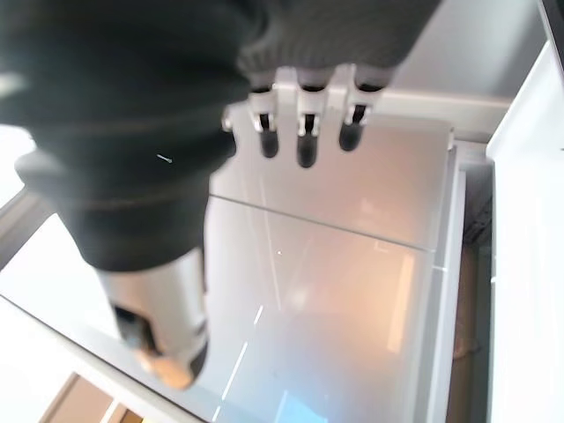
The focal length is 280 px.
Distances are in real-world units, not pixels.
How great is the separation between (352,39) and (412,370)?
1.899 ft

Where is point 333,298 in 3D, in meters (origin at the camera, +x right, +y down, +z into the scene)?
(0.131, 0.148, 0.562)

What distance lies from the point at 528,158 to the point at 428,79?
0.319 meters

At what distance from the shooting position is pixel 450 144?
0.791m

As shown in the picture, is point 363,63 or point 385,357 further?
point 385,357

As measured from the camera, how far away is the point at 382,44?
7.6 centimetres

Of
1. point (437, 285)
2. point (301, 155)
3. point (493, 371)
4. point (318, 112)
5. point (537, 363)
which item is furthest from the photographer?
point (437, 285)

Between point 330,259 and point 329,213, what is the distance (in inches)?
5.13

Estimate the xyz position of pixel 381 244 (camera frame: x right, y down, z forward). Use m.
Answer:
(0.253, 0.044, 0.627)

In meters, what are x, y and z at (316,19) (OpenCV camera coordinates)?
(0.011, -0.049, 0.066)

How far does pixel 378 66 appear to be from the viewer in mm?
84

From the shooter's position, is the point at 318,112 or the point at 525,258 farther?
the point at 525,258

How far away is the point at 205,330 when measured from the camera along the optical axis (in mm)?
89

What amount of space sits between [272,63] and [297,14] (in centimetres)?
1.6

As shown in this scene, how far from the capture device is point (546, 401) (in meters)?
0.388

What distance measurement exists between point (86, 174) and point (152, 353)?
2.00 inches

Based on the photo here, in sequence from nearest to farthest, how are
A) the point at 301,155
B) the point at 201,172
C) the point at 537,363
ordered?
the point at 201,172 < the point at 301,155 < the point at 537,363

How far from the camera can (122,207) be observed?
0.060 m

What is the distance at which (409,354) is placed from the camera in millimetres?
511

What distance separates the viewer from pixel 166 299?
72mm

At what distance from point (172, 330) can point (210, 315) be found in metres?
0.517

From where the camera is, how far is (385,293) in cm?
56.5
